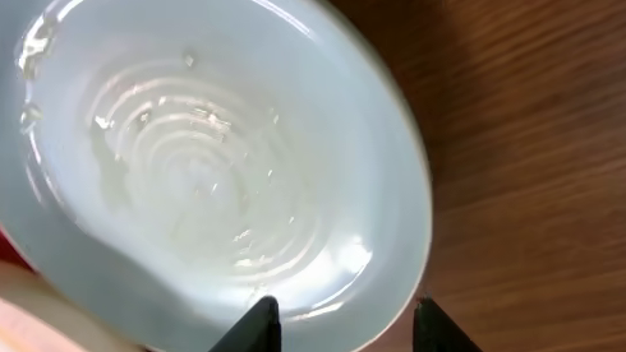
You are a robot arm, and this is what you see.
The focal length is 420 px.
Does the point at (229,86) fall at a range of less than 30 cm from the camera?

Yes.

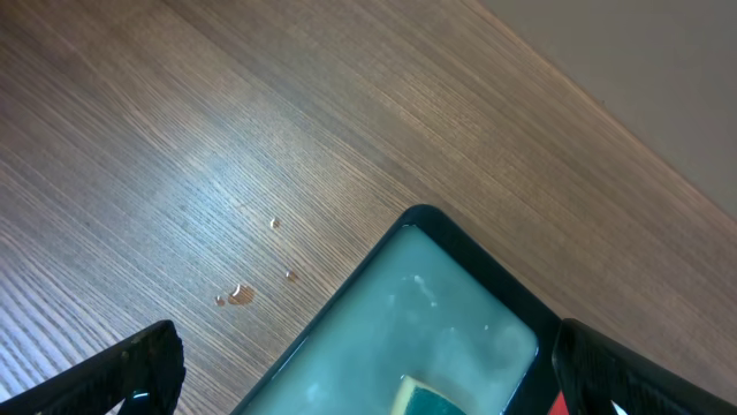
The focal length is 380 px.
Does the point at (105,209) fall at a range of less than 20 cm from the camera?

No.

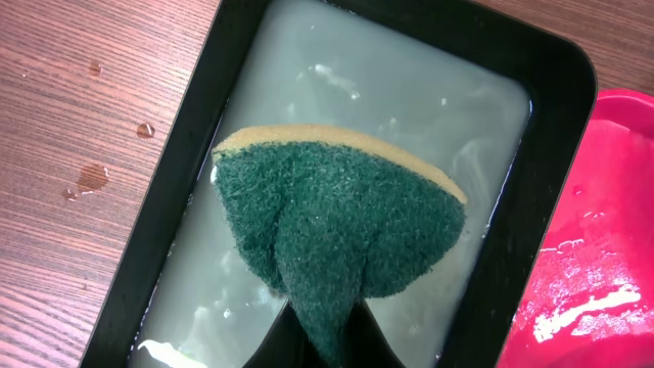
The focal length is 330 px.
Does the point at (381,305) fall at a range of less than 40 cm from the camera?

Yes.

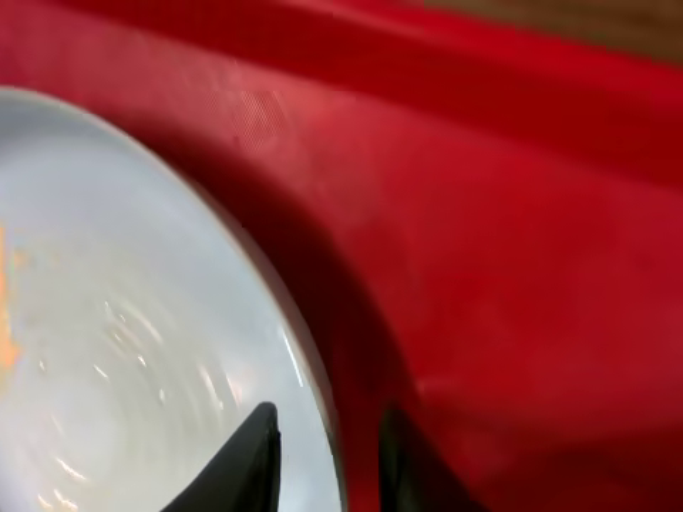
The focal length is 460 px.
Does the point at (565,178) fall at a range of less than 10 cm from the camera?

Yes.

